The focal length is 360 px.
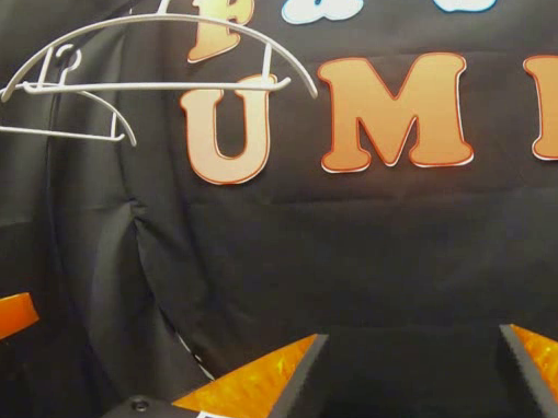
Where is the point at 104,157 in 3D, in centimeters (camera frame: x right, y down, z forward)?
(-60.0, -17.2, 105.6)

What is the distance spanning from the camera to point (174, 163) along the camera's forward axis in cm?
106.3

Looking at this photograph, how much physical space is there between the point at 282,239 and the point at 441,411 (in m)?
0.81

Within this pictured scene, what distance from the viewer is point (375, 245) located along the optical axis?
2.863 feet

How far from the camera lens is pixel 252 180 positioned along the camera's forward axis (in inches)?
38.26

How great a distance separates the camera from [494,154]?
733 mm

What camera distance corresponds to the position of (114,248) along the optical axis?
1.05 m

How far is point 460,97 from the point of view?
2.469ft

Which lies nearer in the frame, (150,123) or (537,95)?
(537,95)

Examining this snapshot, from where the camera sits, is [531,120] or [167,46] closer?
[531,120]

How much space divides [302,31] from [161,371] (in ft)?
4.31

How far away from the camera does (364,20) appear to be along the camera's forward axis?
0.83m

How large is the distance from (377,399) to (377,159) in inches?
33.39

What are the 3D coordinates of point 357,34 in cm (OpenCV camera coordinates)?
(18.3, -54.6, 84.3)

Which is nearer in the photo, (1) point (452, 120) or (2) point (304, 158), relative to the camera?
(1) point (452, 120)

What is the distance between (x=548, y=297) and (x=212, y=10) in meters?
1.43

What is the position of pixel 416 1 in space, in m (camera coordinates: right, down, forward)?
(0.333, -0.670, 0.775)

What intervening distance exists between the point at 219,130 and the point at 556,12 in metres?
1.06

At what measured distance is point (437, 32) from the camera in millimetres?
757

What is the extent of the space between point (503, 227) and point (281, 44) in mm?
844

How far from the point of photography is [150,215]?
1104mm
